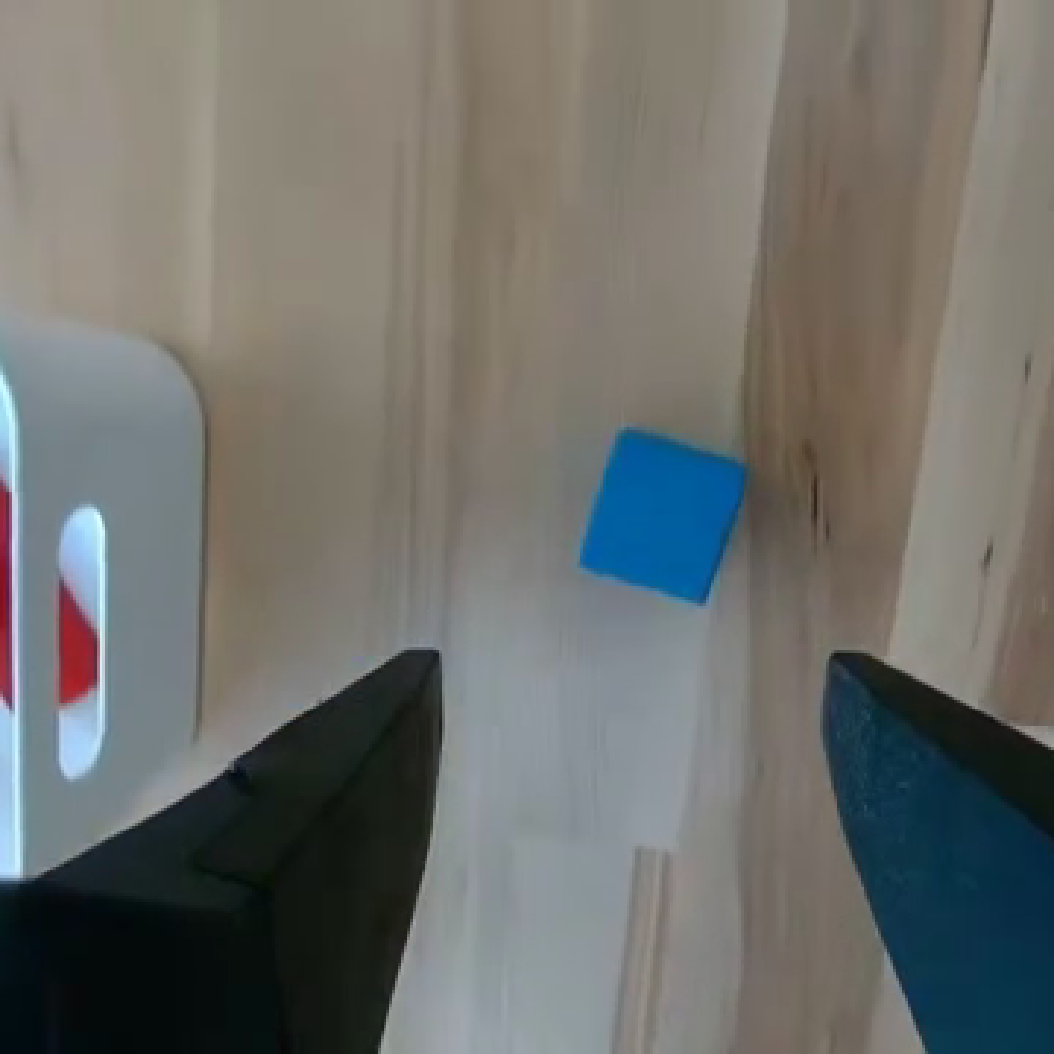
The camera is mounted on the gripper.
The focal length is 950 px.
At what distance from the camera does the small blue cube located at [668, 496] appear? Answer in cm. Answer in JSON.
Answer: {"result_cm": 20.5}
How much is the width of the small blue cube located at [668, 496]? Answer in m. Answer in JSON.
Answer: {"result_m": 0.029}
